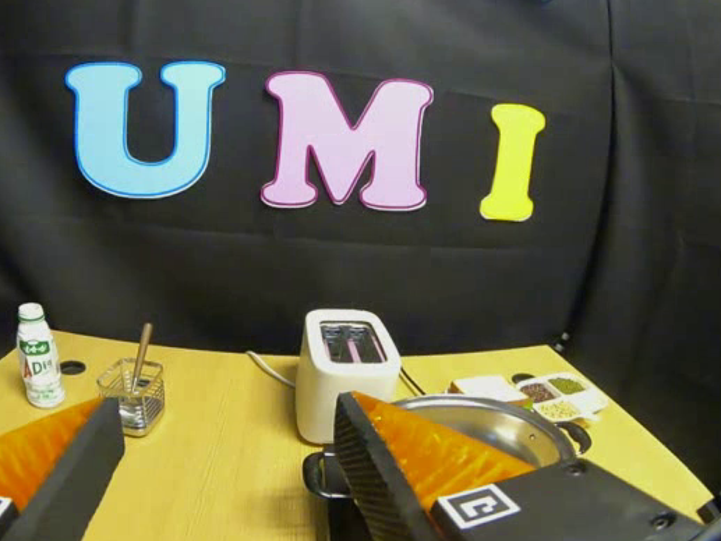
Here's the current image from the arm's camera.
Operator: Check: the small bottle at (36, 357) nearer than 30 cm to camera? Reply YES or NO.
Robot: NO.
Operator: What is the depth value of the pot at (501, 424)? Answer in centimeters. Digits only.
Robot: 53.6
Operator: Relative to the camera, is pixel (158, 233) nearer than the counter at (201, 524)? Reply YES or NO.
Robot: NO.
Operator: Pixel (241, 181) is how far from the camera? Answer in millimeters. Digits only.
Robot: 865
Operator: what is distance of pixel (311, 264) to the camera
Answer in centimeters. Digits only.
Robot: 95.6
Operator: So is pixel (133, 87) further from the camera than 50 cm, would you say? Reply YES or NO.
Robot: YES.
